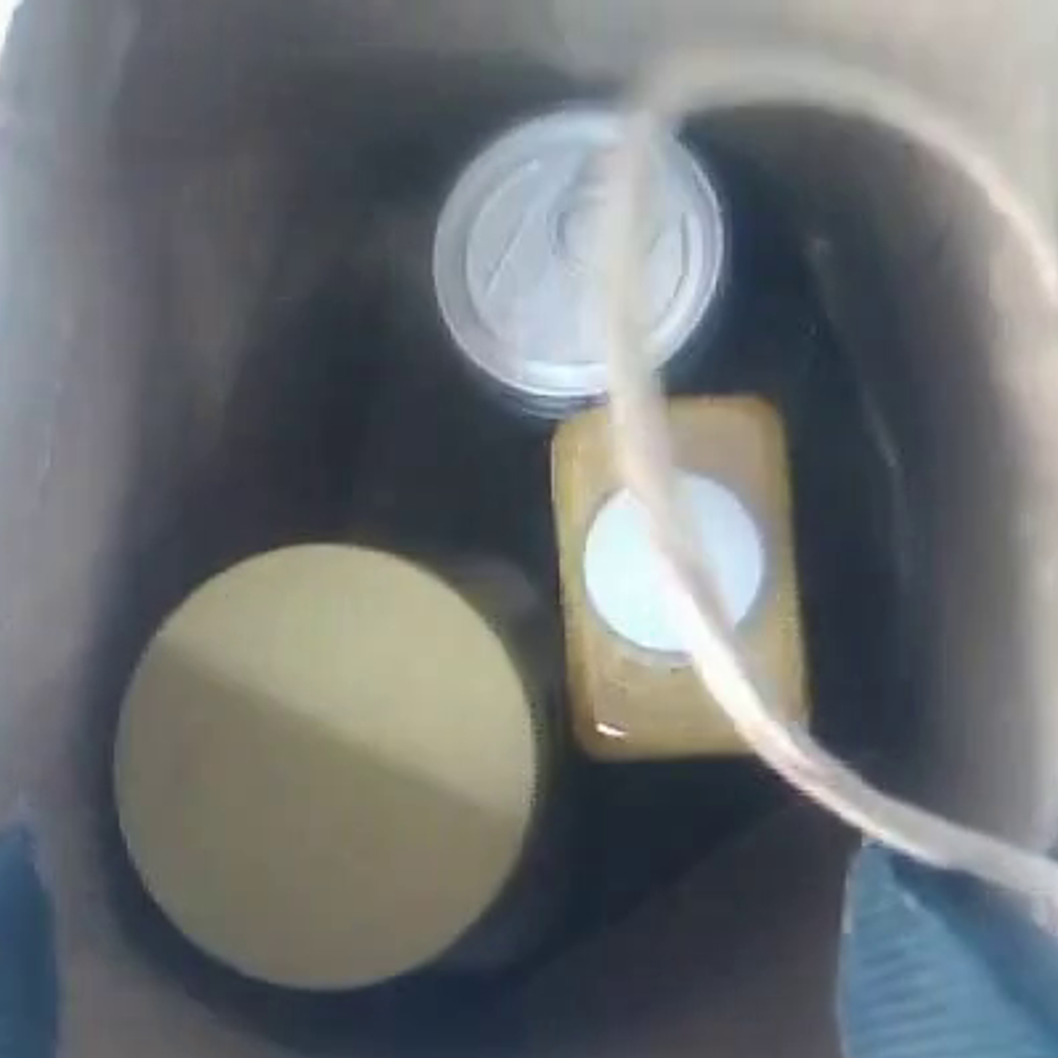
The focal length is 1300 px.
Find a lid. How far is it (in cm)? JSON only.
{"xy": [327, 749], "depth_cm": 27.0}
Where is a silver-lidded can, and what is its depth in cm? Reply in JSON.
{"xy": [518, 258], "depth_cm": 30.8}
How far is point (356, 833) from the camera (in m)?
0.266
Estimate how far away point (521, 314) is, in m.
0.306
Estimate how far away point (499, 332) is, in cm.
30.7
